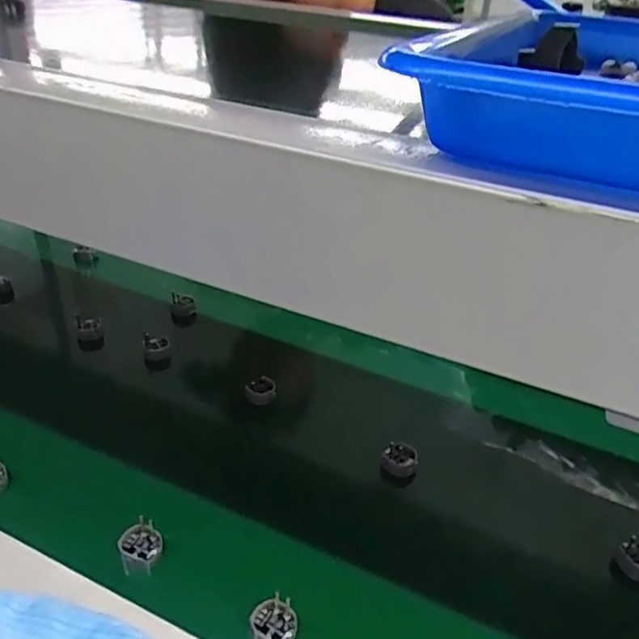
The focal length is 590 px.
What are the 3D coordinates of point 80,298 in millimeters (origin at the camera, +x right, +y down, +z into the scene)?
(-339, -29, 833)

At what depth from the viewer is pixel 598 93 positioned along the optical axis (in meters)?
0.140

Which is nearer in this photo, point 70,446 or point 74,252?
point 70,446

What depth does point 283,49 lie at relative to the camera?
1.918 ft

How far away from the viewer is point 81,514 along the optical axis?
47.6cm

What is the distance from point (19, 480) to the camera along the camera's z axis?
0.473 m

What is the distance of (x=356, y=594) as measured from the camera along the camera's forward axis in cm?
40.3

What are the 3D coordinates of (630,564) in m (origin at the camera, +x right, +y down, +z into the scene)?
(0.223, 0.176, 0.421)

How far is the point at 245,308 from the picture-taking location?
26.67 inches

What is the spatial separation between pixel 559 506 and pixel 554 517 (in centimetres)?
1.7

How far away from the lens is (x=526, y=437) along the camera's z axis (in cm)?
66.7

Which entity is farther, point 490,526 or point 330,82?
point 490,526

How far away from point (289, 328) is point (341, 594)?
1.144 ft

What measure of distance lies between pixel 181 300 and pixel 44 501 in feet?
0.874

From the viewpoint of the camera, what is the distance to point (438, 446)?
0.843m

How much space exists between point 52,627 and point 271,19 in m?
0.508

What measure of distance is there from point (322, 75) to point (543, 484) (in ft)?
2.021

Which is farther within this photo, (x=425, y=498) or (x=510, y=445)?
(x=425, y=498)

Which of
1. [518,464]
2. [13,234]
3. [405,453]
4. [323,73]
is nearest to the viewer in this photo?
[405,453]

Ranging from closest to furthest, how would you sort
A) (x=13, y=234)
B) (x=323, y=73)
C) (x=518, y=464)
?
(x=323, y=73)
(x=13, y=234)
(x=518, y=464)

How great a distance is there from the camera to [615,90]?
0.460ft

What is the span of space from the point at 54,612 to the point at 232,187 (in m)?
0.267

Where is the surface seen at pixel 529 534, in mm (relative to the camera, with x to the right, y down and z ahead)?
(301, 308, 842)
